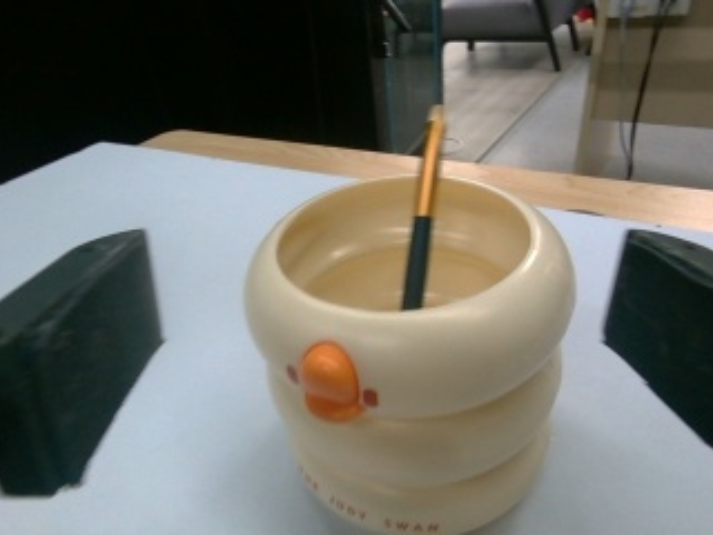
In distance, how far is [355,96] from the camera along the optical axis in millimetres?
1442

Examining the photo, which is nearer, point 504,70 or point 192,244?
point 192,244

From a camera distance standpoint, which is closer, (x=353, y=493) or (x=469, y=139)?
(x=353, y=493)

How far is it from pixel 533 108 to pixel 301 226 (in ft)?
8.33

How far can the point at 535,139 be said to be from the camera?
208.6 cm

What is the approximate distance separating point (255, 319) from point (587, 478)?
13.7cm

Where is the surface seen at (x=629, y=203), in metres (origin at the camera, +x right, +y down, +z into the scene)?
(0.209, -0.049, 0.369)

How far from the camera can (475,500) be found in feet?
0.50

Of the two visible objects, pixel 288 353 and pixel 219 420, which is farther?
pixel 219 420

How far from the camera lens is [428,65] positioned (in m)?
1.84

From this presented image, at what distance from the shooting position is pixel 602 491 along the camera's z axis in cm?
17.4

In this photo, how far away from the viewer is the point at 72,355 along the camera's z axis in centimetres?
6.8

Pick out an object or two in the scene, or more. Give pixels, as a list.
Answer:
- pencil (424, 206)

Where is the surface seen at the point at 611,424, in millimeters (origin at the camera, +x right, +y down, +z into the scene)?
(104, 64, 196)

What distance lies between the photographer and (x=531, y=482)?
0.17 meters

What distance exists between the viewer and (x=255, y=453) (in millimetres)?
205

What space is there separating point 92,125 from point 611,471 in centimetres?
138.6

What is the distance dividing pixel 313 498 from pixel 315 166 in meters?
0.37
